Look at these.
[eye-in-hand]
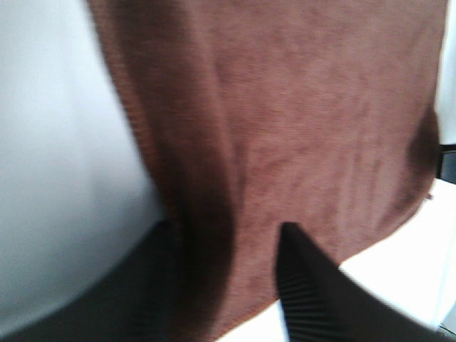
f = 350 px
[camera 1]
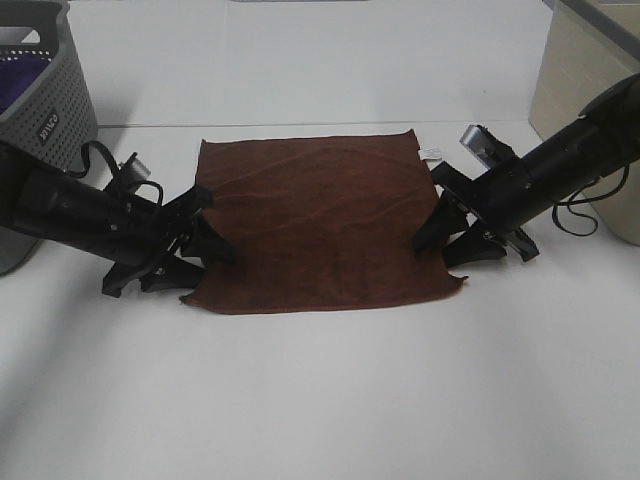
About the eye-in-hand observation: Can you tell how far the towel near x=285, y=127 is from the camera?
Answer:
roughly 16.8 cm
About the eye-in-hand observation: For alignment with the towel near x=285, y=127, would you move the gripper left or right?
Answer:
right
